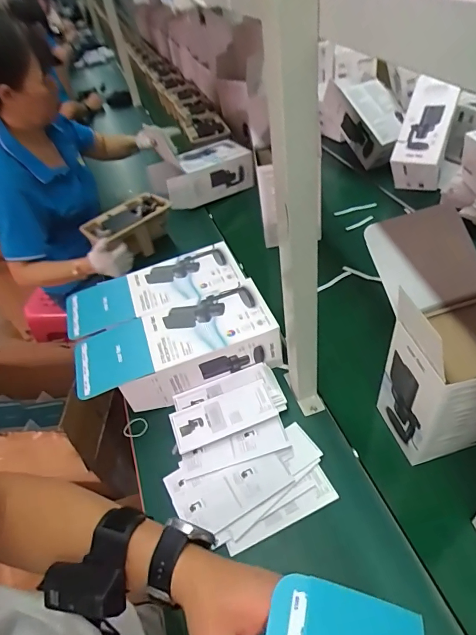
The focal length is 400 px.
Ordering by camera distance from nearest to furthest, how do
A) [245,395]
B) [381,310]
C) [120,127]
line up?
[245,395]
[381,310]
[120,127]

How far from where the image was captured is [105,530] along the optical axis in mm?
352

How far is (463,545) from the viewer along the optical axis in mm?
671

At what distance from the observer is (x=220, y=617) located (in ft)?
0.933

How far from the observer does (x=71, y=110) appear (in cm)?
203.7

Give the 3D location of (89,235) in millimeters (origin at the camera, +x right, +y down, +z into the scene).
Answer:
(-395, -217, 1066)

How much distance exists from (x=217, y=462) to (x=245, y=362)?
188mm

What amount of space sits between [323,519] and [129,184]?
1290 millimetres

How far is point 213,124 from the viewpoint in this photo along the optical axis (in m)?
1.562

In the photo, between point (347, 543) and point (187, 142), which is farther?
point (187, 142)

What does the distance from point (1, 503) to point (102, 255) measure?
735mm

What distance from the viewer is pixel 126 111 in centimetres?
220.7

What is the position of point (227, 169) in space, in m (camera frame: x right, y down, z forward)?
(-0.035, -0.474, 1.291)

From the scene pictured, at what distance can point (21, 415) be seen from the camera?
54.00 inches

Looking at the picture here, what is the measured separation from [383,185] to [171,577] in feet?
4.081

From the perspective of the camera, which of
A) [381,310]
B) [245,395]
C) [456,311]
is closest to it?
[456,311]

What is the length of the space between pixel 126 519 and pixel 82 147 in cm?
133.7

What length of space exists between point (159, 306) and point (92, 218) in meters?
0.465

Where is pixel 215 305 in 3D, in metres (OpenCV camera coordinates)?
(-0.044, -0.024, 0.785)

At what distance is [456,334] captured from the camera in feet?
1.715

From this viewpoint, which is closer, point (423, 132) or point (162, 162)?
point (423, 132)

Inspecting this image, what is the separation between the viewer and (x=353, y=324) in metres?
0.982

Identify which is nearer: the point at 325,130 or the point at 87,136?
the point at 87,136
